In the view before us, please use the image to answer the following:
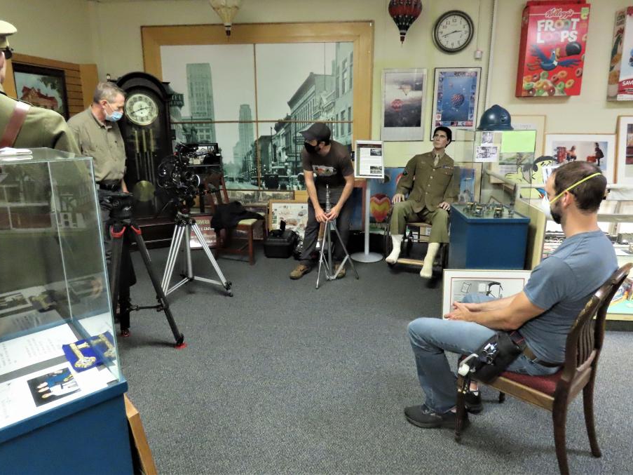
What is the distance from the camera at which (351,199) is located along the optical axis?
4173mm

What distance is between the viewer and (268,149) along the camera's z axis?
5.17 m

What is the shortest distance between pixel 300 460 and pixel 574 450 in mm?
1164

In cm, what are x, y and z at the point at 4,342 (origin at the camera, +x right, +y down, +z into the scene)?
(-95, 32, 134)

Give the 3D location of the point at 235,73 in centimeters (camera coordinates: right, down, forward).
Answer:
(-91, -186, 497)

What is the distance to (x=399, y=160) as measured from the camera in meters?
4.92

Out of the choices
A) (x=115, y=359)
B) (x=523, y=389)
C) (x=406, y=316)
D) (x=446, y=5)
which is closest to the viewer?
(x=115, y=359)

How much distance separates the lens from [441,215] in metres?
3.80

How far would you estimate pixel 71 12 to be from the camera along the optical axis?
462cm

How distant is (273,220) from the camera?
197 inches

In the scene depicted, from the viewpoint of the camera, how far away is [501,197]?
11.2 feet

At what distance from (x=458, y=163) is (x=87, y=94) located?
3.99 m

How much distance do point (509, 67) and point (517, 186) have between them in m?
2.04

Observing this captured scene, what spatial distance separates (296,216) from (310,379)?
2.77 metres

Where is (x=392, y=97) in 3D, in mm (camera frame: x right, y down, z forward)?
(829, -1521, 4744)

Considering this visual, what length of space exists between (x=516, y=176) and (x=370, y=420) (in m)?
2.21

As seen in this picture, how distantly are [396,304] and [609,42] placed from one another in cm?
351

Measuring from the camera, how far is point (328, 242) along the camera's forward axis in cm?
391

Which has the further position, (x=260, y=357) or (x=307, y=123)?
(x=307, y=123)

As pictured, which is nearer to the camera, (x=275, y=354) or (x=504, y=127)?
(x=275, y=354)

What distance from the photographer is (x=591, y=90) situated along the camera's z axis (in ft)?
14.7

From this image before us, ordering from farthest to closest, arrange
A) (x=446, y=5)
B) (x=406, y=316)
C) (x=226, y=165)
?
(x=226, y=165), (x=446, y=5), (x=406, y=316)
